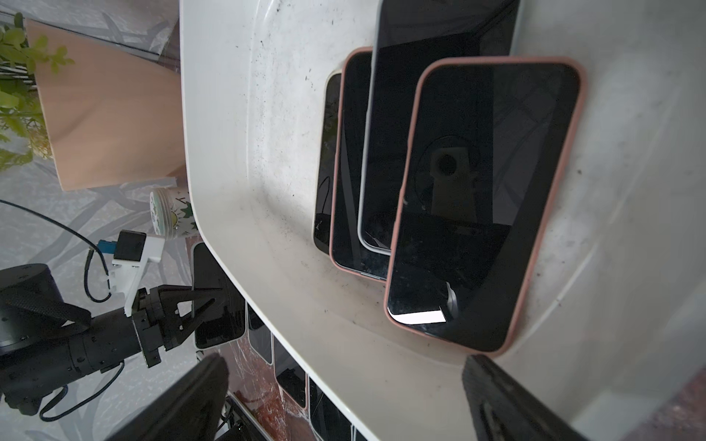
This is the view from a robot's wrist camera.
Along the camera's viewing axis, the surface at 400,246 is 15.7 centimeters out.
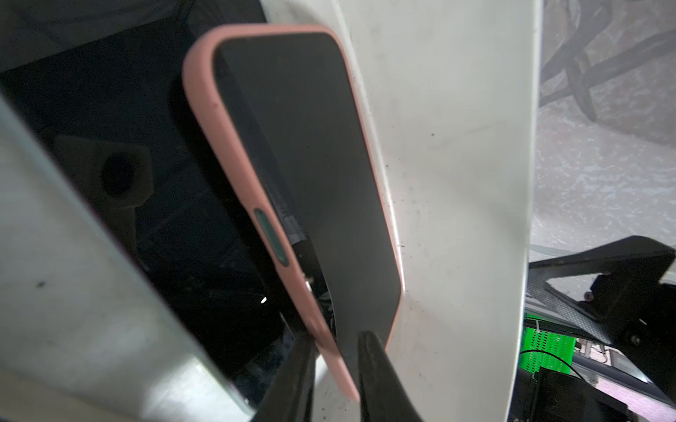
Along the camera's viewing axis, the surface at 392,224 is 14.5 centimeters out.
